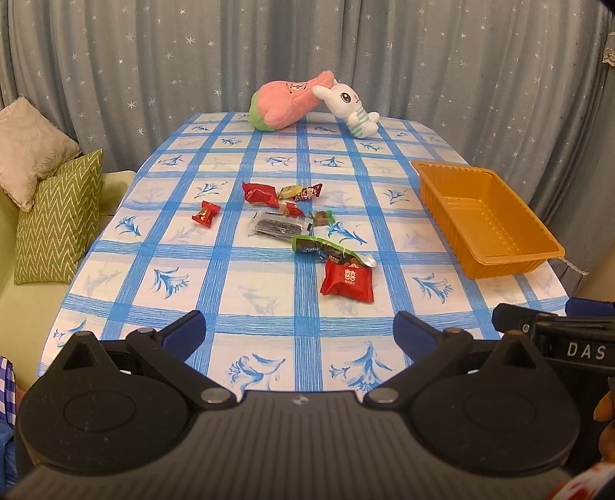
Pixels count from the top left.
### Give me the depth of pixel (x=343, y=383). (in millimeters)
255

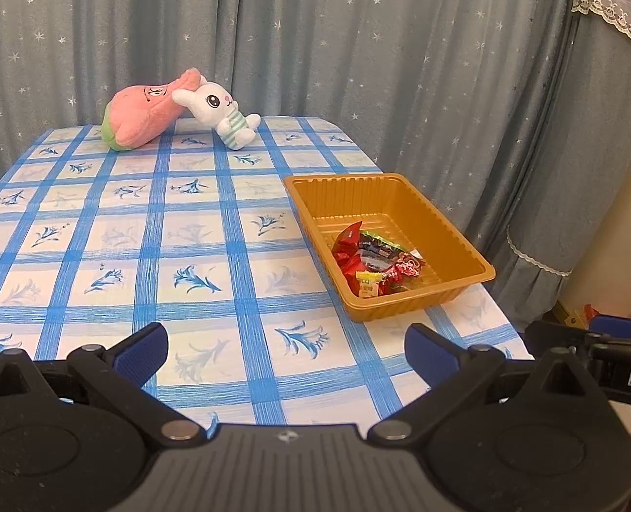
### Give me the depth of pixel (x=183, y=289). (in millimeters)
410

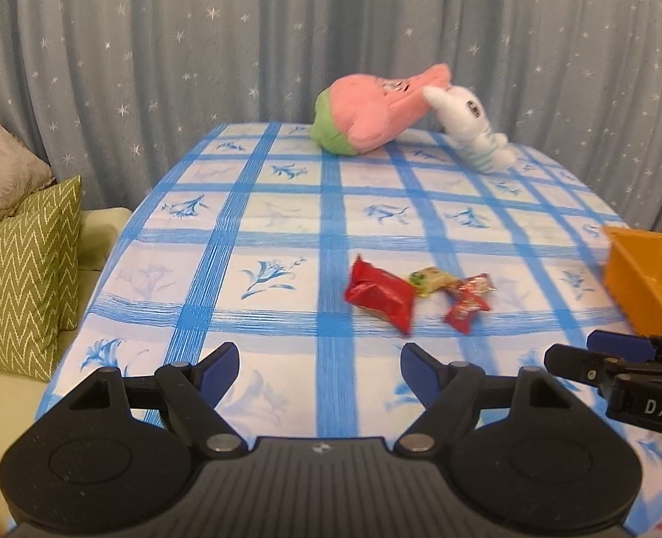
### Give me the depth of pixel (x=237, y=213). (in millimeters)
363

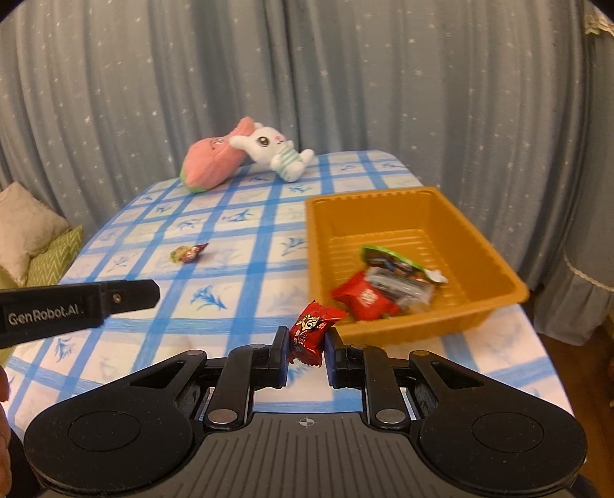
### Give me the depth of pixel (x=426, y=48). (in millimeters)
622

